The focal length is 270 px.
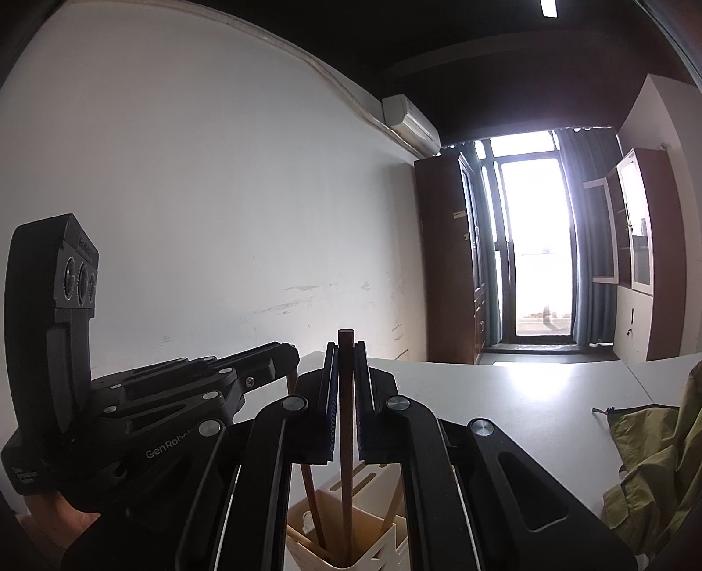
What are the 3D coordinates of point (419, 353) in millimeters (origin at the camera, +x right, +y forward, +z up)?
(560, 2126, -533)

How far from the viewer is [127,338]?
0.561 metres

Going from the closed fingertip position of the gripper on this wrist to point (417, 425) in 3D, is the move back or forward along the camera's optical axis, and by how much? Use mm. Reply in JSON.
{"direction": "back", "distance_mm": 61}

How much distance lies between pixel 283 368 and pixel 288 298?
0.947 metres

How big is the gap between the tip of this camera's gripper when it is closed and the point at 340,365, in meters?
0.017

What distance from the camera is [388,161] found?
182.0 cm

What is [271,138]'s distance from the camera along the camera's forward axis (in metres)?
0.993

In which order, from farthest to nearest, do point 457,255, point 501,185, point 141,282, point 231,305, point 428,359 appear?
point 501,185 → point 428,359 → point 457,255 → point 231,305 → point 141,282

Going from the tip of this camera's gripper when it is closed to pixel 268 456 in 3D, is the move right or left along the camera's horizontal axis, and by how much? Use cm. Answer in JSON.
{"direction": "left", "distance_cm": 2.2}

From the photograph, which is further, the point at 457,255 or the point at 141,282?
the point at 457,255

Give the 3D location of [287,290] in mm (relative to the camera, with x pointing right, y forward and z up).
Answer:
(-255, 1068, -8)

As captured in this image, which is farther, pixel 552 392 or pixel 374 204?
pixel 374 204

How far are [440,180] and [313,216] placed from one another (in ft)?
4.378

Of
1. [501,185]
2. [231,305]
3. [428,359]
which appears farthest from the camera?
[501,185]

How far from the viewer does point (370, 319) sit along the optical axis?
1.557m

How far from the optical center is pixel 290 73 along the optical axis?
1049mm

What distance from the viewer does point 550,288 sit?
95.52 inches

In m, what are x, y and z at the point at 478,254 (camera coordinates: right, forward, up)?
(1.171, 2.267, 0.308)

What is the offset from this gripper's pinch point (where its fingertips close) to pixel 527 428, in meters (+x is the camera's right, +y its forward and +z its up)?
(0.341, 0.260, -0.234)

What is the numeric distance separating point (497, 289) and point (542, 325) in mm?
751

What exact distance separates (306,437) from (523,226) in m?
3.230

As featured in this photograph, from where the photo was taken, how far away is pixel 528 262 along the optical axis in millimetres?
2564

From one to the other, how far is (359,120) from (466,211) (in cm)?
106.3

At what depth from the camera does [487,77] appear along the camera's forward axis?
166.6 centimetres

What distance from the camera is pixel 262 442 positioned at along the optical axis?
0.061 meters

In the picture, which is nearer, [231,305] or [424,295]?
[231,305]

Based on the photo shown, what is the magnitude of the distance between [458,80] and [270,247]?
7.728 ft
